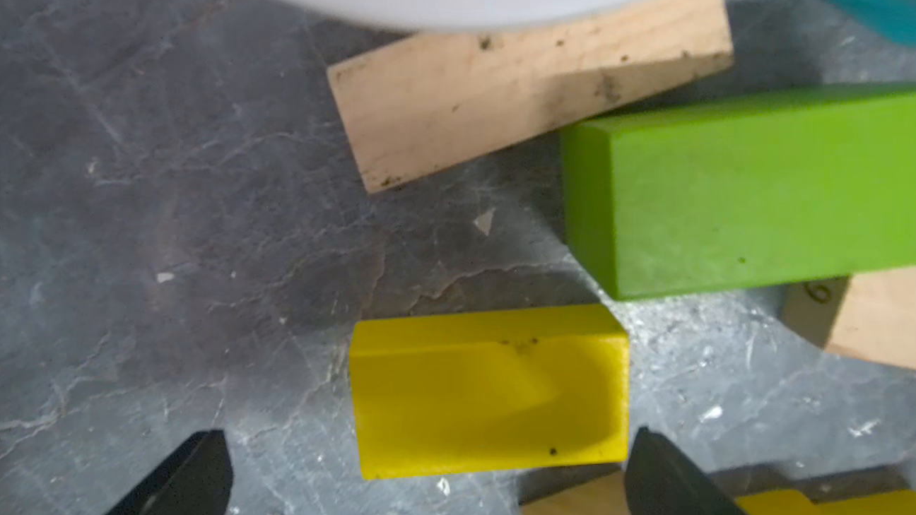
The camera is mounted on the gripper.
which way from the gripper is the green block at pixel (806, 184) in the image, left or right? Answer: right
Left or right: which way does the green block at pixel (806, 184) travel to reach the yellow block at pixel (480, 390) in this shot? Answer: left
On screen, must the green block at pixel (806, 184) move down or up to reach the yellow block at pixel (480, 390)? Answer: down
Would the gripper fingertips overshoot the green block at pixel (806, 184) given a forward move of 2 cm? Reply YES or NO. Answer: YES
